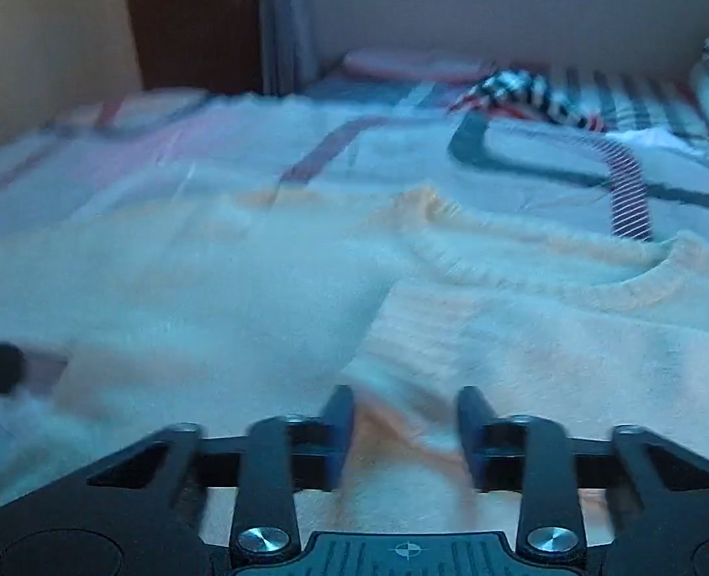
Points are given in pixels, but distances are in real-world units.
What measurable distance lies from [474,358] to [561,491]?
0.368 feet

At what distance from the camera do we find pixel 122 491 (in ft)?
0.215

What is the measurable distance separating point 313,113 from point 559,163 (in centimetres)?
22.6

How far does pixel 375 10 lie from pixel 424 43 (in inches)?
9.30

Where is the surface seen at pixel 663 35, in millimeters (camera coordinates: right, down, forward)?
(1077, -909, 1327)

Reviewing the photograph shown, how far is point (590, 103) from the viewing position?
120.9cm

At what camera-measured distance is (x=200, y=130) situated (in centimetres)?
42.1

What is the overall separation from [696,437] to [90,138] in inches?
21.19

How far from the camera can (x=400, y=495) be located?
0.448 ft

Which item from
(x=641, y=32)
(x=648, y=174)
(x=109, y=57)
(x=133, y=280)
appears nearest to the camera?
(x=133, y=280)

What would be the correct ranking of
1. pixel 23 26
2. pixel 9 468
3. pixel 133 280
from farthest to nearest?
pixel 23 26 → pixel 133 280 → pixel 9 468

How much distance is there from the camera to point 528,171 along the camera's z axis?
299 millimetres

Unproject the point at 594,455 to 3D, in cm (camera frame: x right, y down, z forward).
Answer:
(4.2, 3.0, 7.6)

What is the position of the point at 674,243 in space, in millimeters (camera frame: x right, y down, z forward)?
(167, -23, 218)

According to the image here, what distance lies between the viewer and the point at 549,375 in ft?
0.544

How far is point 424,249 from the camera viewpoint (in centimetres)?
23.4

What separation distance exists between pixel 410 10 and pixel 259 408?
73.43 inches

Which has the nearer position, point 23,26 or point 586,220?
point 586,220

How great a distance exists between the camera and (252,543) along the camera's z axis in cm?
5.8

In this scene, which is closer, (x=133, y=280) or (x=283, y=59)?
(x=133, y=280)

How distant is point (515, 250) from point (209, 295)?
0.146 m

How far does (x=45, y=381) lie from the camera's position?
17.7 centimetres

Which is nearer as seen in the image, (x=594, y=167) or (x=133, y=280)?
(x=133, y=280)
